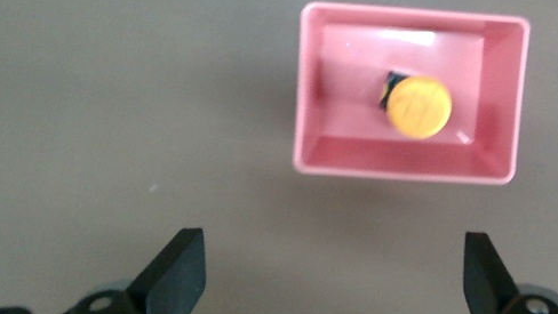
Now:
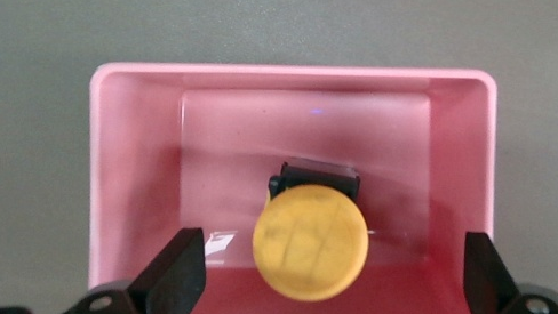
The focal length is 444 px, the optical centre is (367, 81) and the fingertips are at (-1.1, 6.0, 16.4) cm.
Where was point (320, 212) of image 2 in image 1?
[427, 89]
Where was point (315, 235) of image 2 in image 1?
[423, 101]
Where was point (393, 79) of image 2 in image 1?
[463, 20]
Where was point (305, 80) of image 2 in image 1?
[408, 18]
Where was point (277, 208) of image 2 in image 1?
[401, 87]
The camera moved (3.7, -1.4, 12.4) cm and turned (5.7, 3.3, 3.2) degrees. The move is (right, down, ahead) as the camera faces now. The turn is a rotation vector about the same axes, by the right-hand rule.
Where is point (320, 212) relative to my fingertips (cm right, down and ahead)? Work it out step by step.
Same point in image 1: (427, 89)
Lens distortion: small
With the camera's turn undone = (427, 89) rotated by (-5.7, -3.3, -3.2) degrees = (403, 131)
Disparity in x = 403 − 320 = 83 px
Pixels from centre = 403 − 367 = 36 px
Depth = (focal length × move right − pixels from centre × move ahead) / disparity = (444 × 3.7 − 36 × 12.4) / 83 = (1642.8 − 446.4) / 83 = 1196.4 / 83 = 14.4 cm
Right of the camera = (x − centre x) × depth / focal length = (320 − 367) × 14.4 / 444 = -1.5 cm
Down from the camera = (y − centre y) × depth / focal length = (212 − 81) × 14.4 / 444 = 4.2 cm
From the fingertips = (right, down, depth) − fingertips = (-1.5, 4.2, 14.4) − (-1.1, 6.0, 16.4) = (-0.4, -1.8, -2.0) cm
Would the fingertips close on that exact spot? no
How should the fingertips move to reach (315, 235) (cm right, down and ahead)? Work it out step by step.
Same point in image 1: (423, 101)
Lens distortion: small
With the camera's turn undone = (423, 101) rotated by (-5.7, -3.3, -3.2) degrees = (400, 143)
Disparity in y = 143 − 235 = -92 px
Pixels from centre = 143 − 81 = 62 px
Depth = (focal length × move down − pixels from centre × move ahead) / disparity = (444 × (-1.4) − 62 × 12.4) / (-92) = (-621.6 − 768.8) / (-92) = -1390.4 / (-92) = 15.1 cm
Right of the camera = (x − centre x) × depth / focal length = (315 − 367) × 15.1 / 444 = -1.8 cm
Down from the camera = (y − centre y) × depth / focal length = (235 − 81) × 15.1 / 444 = 5.2 cm
From the fingertips = (right, down, depth) − fingertips = (-1.8, 5.2, 15.1) − (-1.1, 6.0, 16.4) = (-0.7, -0.8, -1.3) cm
Would the fingertips close on that exact spot? yes
